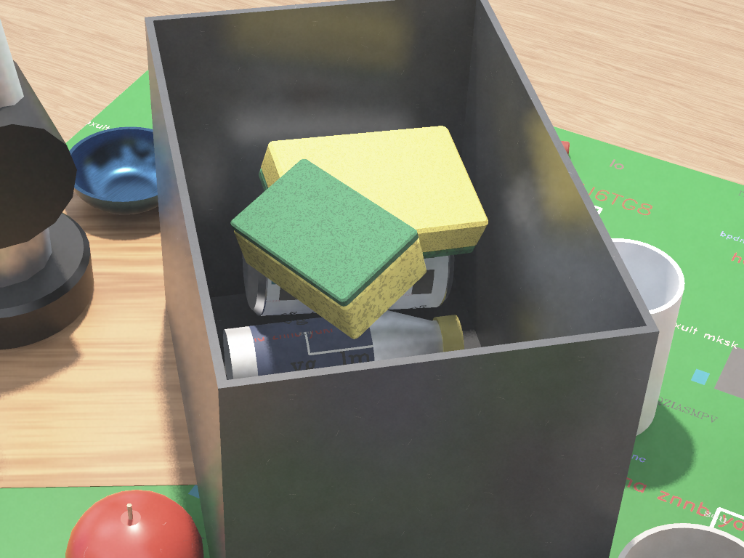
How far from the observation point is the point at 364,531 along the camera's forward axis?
73.2 centimetres

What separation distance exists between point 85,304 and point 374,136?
0.25 meters

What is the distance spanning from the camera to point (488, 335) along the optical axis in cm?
96.2

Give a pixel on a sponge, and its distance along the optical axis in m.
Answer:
(330, 247), 0.765 m

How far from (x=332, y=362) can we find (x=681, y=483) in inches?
8.71

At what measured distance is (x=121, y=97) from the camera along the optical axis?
3.884 ft

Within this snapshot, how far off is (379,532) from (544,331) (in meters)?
0.17

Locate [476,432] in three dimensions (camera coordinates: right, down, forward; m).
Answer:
(0.048, 0.071, 0.701)

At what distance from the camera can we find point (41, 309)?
0.96 metres

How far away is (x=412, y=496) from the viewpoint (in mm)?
722

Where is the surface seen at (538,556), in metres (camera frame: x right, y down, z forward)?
(0.086, 0.142, 0.776)

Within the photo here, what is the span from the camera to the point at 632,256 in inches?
35.94

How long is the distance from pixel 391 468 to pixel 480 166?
0.929ft

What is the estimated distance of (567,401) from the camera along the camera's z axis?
2.298ft

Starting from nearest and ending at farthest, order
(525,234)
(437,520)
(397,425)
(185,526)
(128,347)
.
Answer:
1. (397,425)
2. (437,520)
3. (185,526)
4. (525,234)
5. (128,347)

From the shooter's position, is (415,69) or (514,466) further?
(415,69)

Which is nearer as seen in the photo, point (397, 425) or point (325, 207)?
point (397, 425)

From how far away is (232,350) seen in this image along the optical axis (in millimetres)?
907
